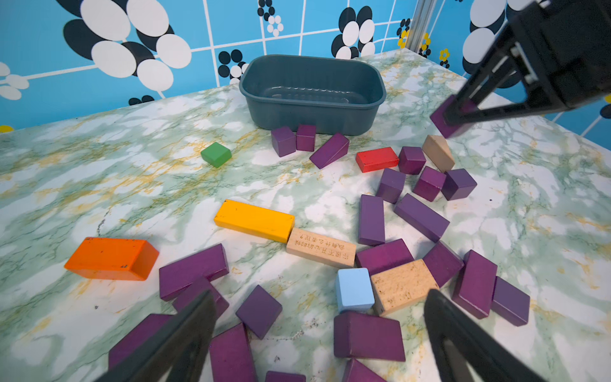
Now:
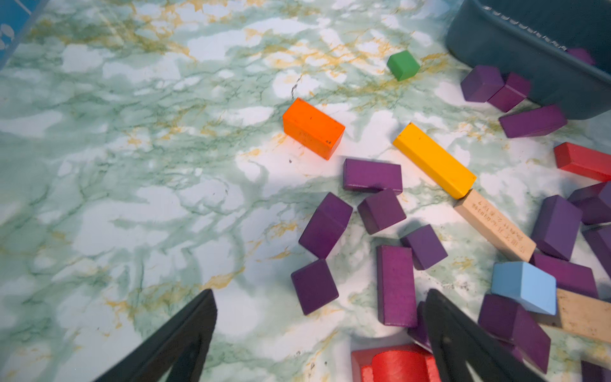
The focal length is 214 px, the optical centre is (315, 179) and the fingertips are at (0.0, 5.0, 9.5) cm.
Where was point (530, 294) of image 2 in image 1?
[350, 298]
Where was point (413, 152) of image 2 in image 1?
[233, 225]
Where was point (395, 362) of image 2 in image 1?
out of view
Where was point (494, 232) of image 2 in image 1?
[319, 255]
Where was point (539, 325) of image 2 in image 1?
[382, 316]
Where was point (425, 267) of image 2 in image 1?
[261, 334]
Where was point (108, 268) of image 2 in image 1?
out of view
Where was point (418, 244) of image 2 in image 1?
[247, 315]
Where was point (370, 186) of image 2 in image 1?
[190, 282]
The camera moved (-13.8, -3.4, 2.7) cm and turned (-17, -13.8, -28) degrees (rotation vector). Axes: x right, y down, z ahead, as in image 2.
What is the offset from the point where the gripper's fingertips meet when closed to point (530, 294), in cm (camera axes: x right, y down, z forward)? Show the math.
In image 1: (350, 298)
Lens distortion: small
Without the rotation = (350, 298) rotated by (17, 13.8, 28) degrees = (354, 243)
Parallax in x = 354 - 530 = -176 px
Pixels from centre = 354 - 315 = 39 px
Depth = (focal length * move right - pixels from centre * move ahead) / parallax = (214 * (-13.8) - 39 * 2.7) / (-176) = (-2953.2 - 105.3) / (-176) = -3058.5 / (-176) = 17.4 cm
Right of the camera: about 17.5 cm
Down from the camera: about 8.9 cm
Offset = (right, down, depth) - fingertips = (17.5, 8.9, 17.4) - (0.0, 5.0, 9.5) = (17.5, 3.9, 7.9) cm
Between the fingers? no
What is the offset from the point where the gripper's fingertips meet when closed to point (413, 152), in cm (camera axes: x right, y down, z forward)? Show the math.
In image 1: (233, 225)
Lens distortion: small
Without the rotation = (233, 225) rotated by (17, 13.8, 28) degrees = (290, 133)
Parallax in x = 290 - 413 = -123 px
Pixels from centre = 290 - 315 = -25 px
Depth = (focal length * move right - pixels from centre * move ahead) / parallax = (214 * (-13.8) - (-25) * 2.7) / (-123) = (-2953.2 - (-67.5)) / (-123) = -2885.7 / (-123) = 23.5 cm
Right of the camera: about 10.6 cm
Down from the camera: about -2.7 cm
Offset = (right, down, depth) - fingertips = (10.6, -2.7, 23.5) - (0.0, 5.0, 9.5) = (10.6, -7.7, 14.0) cm
Between the fingers? no
